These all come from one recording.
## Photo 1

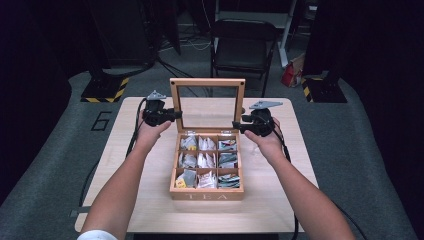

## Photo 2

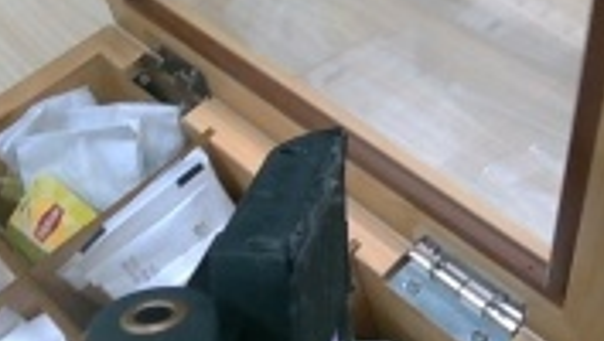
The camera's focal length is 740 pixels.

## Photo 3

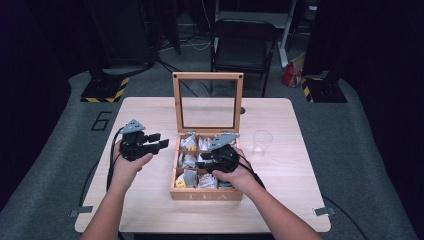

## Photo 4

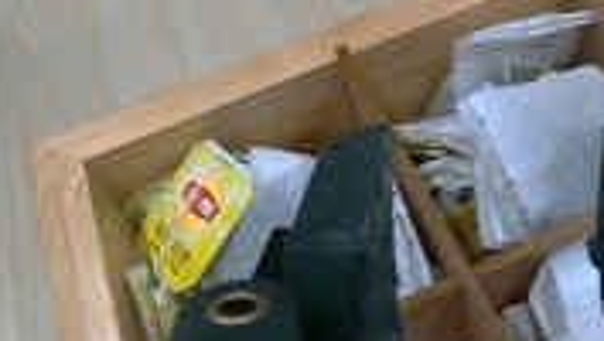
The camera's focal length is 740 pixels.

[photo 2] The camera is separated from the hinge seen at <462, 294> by one hundred ninety-six millimetres.
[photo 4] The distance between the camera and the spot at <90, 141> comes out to one hundred ninety millimetres.
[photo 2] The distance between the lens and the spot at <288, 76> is two hundred thirty-four millimetres.
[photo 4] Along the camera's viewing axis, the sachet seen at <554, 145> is one hundred sixty-two millimetres out.
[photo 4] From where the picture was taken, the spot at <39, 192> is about one hundred eighty-five millimetres away.
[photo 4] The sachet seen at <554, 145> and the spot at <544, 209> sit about seventeen millimetres from each other.
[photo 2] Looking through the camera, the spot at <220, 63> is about two hundred fifty-five millimetres away.
